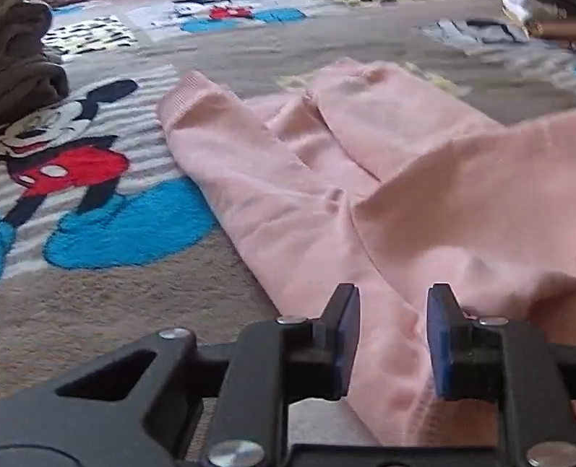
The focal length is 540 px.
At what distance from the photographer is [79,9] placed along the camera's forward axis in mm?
1033

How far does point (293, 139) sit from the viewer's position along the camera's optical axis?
1.140 ft

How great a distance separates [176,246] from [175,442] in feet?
0.646

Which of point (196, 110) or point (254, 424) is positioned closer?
point (254, 424)

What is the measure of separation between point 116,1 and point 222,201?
97.4 cm

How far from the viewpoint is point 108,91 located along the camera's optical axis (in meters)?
0.497

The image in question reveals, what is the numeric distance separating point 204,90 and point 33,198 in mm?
144

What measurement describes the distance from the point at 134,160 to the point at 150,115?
3.30 inches

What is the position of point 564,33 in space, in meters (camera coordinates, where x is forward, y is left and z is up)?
(0.588, -0.348, 0.254)

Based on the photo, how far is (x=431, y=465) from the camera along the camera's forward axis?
0.060 metres

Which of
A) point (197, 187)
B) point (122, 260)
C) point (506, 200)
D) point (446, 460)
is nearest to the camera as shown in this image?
point (446, 460)

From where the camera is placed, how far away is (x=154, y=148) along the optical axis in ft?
1.229

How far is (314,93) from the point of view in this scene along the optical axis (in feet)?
1.281

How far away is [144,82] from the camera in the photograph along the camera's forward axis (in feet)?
1.672

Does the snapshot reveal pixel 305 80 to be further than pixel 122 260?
Yes

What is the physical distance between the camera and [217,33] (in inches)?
26.46

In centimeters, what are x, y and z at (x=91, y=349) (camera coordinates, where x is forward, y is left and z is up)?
(21.5, 8.4, -5.0)

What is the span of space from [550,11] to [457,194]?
1.628 feet

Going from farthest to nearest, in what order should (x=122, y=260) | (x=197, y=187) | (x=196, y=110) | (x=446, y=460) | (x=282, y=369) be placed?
(x=196, y=110) → (x=197, y=187) → (x=122, y=260) → (x=282, y=369) → (x=446, y=460)

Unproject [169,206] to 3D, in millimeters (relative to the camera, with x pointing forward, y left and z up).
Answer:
(307, 69, 15)

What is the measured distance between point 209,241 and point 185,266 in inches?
0.92

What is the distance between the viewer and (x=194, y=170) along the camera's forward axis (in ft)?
1.035

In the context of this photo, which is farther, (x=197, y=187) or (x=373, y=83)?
(x=373, y=83)
